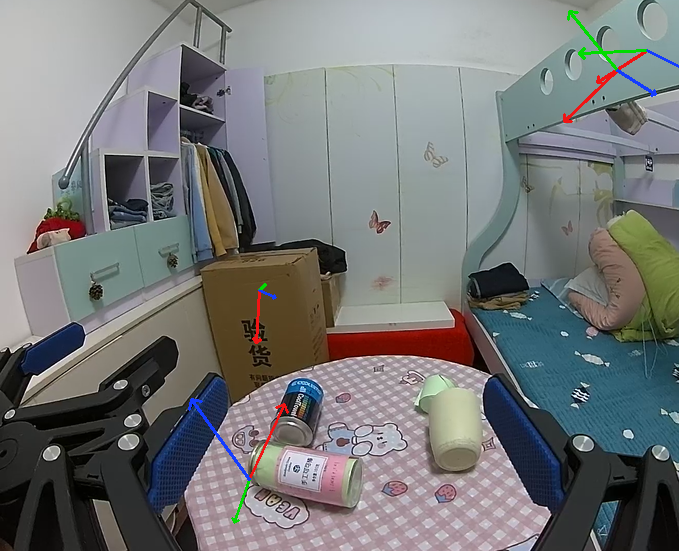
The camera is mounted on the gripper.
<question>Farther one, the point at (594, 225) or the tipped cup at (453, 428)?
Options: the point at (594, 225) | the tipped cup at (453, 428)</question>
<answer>the point at (594, 225)</answer>
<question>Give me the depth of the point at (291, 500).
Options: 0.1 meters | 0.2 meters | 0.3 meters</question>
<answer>0.3 meters</answer>
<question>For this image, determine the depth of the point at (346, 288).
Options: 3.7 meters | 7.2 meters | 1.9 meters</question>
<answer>1.9 meters</answer>
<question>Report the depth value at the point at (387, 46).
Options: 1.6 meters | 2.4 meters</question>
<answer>1.6 meters</answer>
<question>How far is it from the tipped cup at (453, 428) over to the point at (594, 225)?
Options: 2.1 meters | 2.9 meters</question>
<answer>2.1 meters</answer>
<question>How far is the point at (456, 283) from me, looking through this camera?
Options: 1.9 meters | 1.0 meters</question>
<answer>1.9 meters</answer>
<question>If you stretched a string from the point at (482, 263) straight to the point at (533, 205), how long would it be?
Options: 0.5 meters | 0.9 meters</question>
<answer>0.5 meters</answer>
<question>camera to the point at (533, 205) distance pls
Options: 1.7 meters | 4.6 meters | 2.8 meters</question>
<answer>1.7 meters</answer>
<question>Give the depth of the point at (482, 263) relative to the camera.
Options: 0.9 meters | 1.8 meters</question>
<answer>1.8 meters</answer>
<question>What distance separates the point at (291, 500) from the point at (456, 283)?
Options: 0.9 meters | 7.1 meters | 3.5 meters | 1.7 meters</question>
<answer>1.7 meters</answer>
